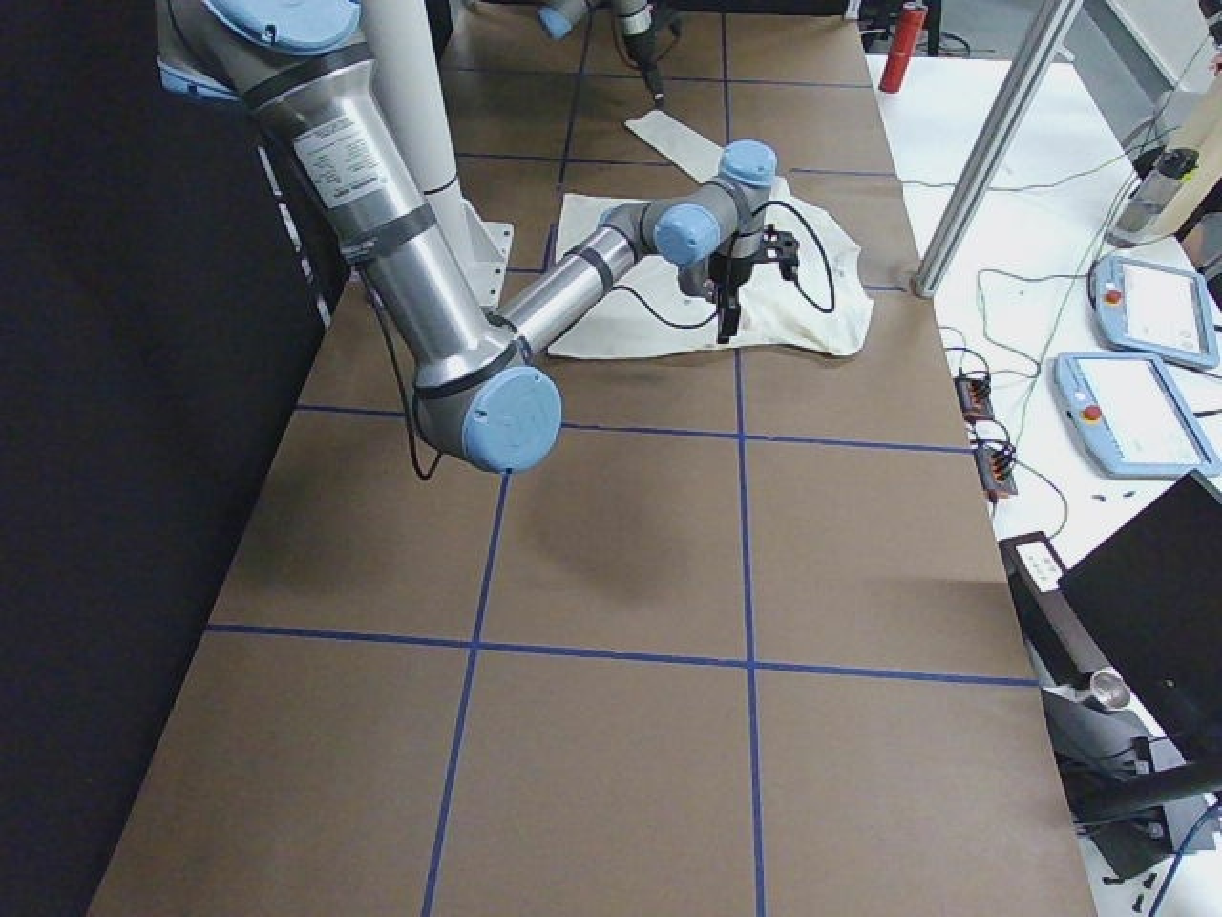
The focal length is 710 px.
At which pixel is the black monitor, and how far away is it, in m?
(1152, 593), 0.863 m
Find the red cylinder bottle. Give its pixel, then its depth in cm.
(907, 29), 194.8 cm
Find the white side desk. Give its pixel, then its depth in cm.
(1011, 281), 161.8 cm
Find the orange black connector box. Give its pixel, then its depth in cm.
(972, 392), 138.0 cm
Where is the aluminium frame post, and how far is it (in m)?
(1039, 46), 1.035 m
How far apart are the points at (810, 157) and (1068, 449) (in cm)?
89.3
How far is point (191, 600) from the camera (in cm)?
108.2
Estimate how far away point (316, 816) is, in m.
0.896
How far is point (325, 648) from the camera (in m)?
1.016
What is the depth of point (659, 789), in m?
0.913
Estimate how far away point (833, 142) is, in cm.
176.9
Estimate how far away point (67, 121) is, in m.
0.765
